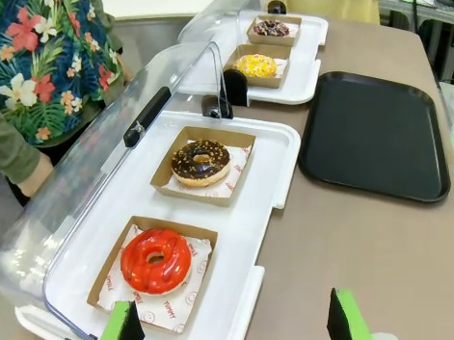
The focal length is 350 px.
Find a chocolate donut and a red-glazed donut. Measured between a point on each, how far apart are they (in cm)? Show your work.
Chocolate donut: pixel (201, 162), depth ~ 54.5 cm
Red-glazed donut: pixel (159, 277), depth ~ 41.4 cm
Offset across the image ~ 16.1 cm
Depth offset = 54.5 - 41.4 = 13.1 cm
Distance = sqrt(offset across the image**2 + depth offset**2) = sqrt(16.1**2 + 13.1**2) = 20.8 cm
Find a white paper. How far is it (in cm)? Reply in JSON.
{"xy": [167, 311], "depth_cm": 41.9}
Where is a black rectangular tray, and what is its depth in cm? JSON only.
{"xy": [371, 140], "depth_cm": 58.0}
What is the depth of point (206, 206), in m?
0.523
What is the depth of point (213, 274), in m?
0.449
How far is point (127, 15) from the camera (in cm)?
116.0
